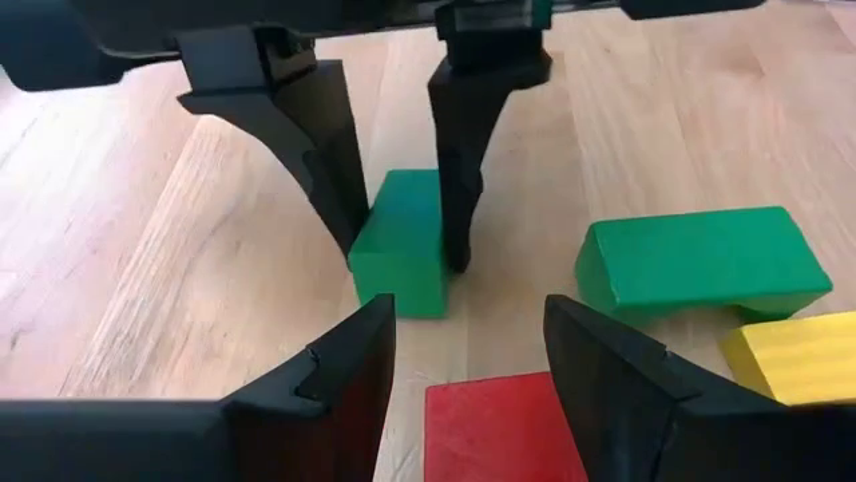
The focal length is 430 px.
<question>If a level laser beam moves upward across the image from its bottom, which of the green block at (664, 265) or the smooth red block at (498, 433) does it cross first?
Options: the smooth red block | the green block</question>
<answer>the smooth red block</answer>
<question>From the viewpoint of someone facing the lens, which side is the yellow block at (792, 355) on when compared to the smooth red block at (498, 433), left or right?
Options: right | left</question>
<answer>left</answer>
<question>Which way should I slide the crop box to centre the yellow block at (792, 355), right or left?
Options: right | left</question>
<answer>right</answer>
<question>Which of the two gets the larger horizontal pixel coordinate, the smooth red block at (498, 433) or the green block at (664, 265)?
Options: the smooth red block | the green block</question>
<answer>the green block</answer>
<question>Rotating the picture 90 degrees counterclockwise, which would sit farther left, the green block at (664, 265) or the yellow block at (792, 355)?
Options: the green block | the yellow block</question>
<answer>the green block</answer>
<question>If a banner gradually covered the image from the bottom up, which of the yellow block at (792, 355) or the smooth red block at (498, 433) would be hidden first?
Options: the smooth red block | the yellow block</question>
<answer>the smooth red block</answer>
